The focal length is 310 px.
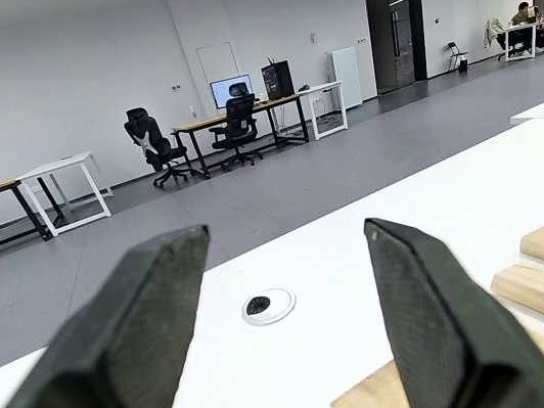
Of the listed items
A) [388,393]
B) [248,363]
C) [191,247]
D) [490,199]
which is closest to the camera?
[191,247]

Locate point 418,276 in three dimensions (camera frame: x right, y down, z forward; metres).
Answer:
(0.030, 0.015, 0.063)

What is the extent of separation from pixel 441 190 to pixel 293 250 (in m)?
0.27

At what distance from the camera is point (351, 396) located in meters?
0.20

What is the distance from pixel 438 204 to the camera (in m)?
0.48

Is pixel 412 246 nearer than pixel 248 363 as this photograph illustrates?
Yes

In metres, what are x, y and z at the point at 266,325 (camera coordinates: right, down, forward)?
(-0.006, 0.128, 0.318)

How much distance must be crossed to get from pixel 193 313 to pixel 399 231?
0.193ft

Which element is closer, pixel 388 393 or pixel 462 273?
pixel 462 273

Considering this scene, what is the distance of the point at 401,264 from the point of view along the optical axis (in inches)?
2.81

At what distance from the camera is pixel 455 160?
2.040 ft

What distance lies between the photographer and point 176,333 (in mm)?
73

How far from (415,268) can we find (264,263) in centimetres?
37.7

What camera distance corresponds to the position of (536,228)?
1.196 ft

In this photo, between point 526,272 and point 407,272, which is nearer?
point 407,272

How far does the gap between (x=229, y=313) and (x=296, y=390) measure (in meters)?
0.13

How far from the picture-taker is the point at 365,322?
0.29m

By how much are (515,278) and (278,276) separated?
0.794 ft

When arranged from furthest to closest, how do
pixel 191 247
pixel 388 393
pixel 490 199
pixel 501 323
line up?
pixel 490 199, pixel 388 393, pixel 191 247, pixel 501 323

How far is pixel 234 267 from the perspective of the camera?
438 millimetres

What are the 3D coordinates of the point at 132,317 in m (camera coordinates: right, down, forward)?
(-0.026, 0.021, 0.056)

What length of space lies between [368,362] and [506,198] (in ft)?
1.14

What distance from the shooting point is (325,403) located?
0.23 meters
